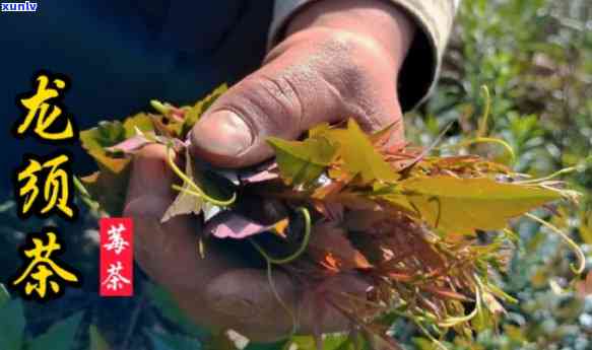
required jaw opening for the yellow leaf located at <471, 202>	1.8 cm
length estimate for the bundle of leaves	18.6 cm
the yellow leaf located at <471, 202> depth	52.0 cm
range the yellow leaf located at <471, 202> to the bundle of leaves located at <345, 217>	5.2 cm
